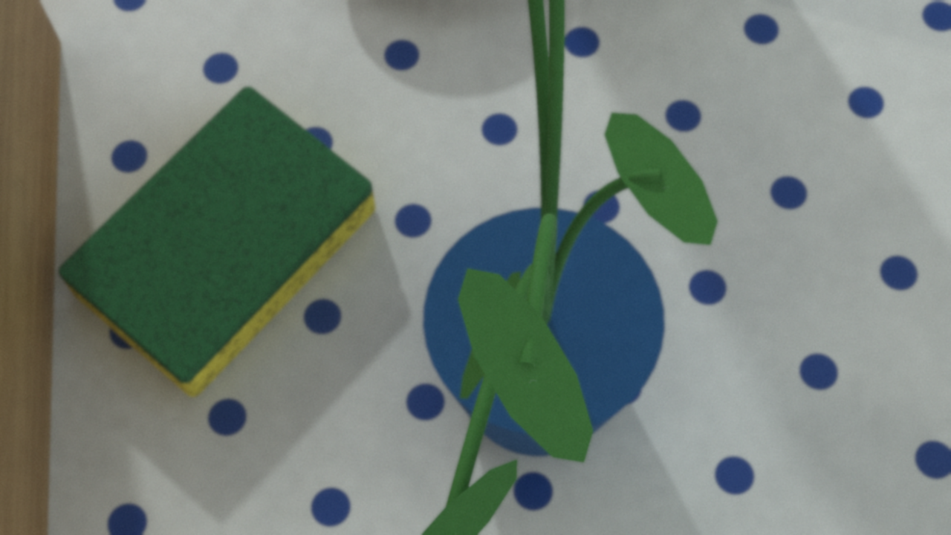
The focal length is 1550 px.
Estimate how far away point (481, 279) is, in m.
0.34
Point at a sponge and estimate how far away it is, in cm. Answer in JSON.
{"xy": [219, 240], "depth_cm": 61.2}
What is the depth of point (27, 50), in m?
0.62
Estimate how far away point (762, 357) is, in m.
0.62
